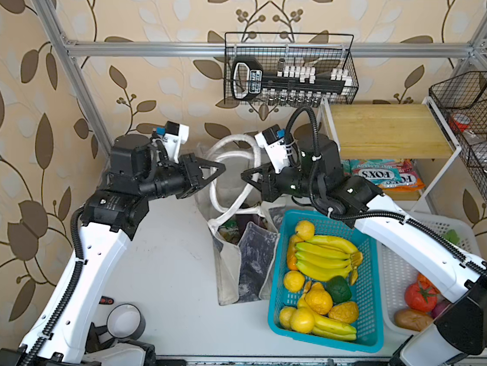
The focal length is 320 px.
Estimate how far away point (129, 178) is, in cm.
51.7
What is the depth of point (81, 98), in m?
1.052
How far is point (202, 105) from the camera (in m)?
1.108
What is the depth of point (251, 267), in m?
0.815
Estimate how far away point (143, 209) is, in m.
0.523
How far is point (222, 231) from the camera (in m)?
0.886
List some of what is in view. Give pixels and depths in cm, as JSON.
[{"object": "small yellow lemon", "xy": [293, 281], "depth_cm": 85.6}, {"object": "green bell pepper", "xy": [338, 286], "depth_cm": 83.3}, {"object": "black socket tool set", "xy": [293, 86], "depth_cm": 84.9}]
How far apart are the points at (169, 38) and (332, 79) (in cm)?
48.0
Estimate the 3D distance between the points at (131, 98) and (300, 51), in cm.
58.0
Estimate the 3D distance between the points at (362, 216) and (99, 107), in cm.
97.2
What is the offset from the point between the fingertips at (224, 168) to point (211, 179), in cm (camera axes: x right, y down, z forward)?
-2.3, 2.3, -3.3
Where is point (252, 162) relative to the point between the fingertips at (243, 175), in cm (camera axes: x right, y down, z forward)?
2.0, -2.7, -4.0
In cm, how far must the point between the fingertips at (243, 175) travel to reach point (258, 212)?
9.6
